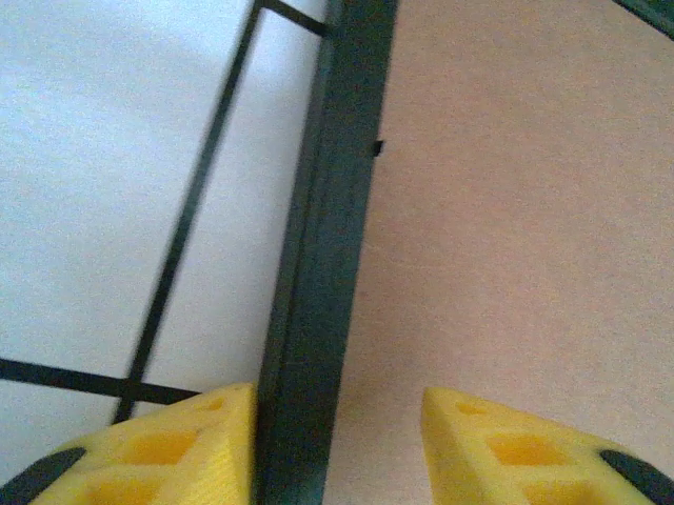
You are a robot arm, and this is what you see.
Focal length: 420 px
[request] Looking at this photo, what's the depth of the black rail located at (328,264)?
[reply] 93 mm.
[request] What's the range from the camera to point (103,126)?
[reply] 90 mm.
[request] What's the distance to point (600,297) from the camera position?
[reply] 151 mm.
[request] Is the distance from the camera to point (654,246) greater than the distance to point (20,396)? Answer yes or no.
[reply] Yes.
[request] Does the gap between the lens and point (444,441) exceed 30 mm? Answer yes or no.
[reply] Yes.
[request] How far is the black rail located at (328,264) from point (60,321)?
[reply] 57 mm.
